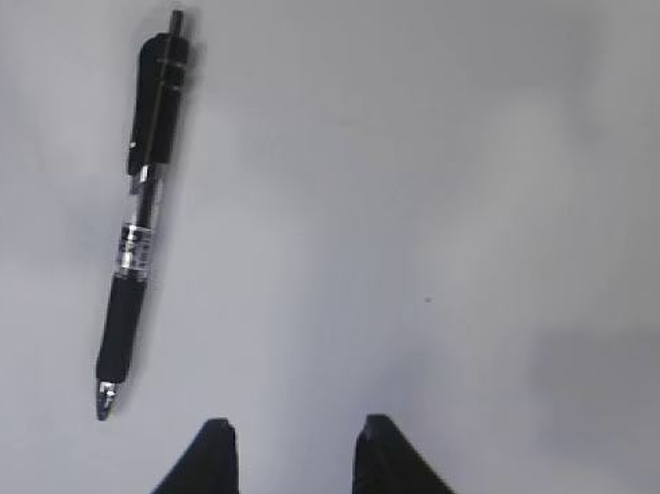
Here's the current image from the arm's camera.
I need to point straight at the pen near column 163, row 54. How much left/right, how much up/down?
I'd say 4.0 centimeters left and 5.5 centimeters up.
How much more forward travel do the fingers need to be level with the pen near column 163, row 54?
Around 14.2 centimeters to go.
